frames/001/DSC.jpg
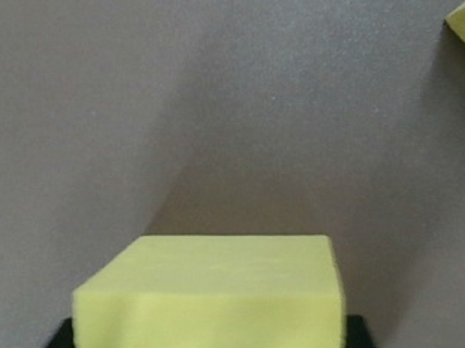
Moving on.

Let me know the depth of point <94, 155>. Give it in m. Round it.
0.19 metres.

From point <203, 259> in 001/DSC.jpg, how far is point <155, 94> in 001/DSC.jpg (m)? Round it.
0.06 metres.

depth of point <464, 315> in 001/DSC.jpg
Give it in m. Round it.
0.19 metres.

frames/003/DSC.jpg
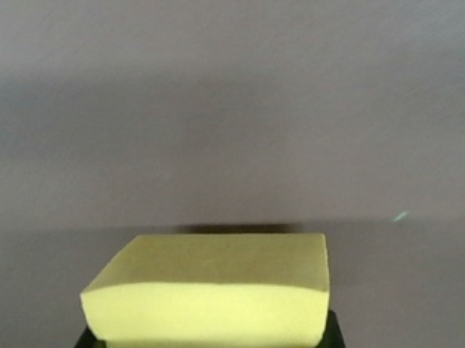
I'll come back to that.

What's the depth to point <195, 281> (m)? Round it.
0.13 metres.

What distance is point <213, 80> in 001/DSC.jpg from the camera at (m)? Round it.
0.19 metres.

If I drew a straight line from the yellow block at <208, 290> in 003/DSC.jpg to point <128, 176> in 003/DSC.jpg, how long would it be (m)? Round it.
0.09 metres.

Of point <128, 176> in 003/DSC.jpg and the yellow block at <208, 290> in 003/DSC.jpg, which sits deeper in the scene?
Point <128, 176> in 003/DSC.jpg.

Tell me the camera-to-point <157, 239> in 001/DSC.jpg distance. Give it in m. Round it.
0.19 metres.

